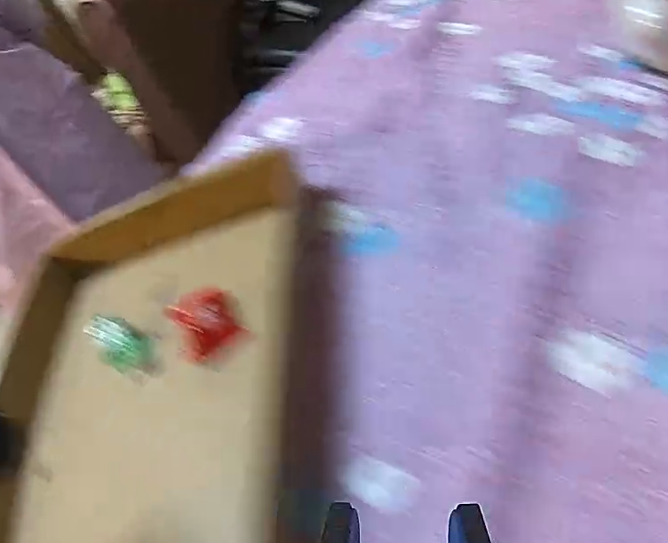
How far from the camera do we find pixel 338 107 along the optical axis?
1.239 feet

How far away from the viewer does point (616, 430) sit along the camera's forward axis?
159mm

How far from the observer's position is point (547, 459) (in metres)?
0.17

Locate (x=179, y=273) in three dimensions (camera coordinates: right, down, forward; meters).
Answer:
(-0.095, -0.001, 0.327)

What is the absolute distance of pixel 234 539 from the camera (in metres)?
0.20

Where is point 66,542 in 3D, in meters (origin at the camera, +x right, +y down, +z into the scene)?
(-0.144, 0.131, 0.232)

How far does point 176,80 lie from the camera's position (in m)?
1.27

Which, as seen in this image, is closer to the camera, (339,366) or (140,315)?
(339,366)

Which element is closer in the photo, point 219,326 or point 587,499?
point 587,499

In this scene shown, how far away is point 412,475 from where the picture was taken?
0.18m

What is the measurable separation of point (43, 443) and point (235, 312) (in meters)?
0.15

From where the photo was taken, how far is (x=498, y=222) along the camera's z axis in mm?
243

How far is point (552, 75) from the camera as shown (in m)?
0.31

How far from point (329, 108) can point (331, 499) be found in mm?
278

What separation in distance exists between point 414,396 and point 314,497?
0.06 metres

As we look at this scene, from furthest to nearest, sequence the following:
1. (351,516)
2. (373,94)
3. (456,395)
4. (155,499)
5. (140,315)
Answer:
(373,94) → (140,315) → (155,499) → (456,395) → (351,516)

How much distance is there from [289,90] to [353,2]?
3.450ft

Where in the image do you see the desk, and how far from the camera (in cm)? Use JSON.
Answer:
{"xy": [584, 227], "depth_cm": 21.9}
